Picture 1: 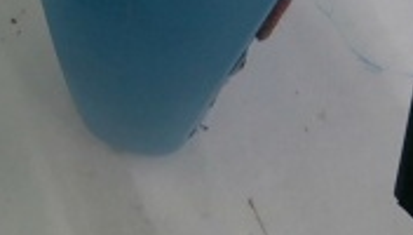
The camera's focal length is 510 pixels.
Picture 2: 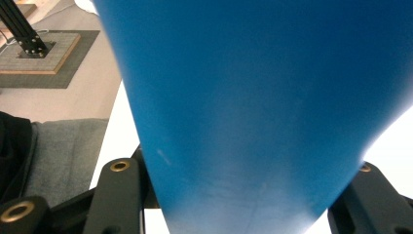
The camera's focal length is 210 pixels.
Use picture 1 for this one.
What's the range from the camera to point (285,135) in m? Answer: The photo places point (285,135) at a depth of 0.198 metres.
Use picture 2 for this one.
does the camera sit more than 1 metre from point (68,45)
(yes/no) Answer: Yes
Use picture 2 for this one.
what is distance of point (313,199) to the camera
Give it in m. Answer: Point (313,199) lies at roughly 0.066 metres from the camera.
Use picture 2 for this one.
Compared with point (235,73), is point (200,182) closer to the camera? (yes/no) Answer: No
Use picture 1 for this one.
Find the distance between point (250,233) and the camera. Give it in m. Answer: Measured from the camera, point (250,233) is 0.189 metres away.
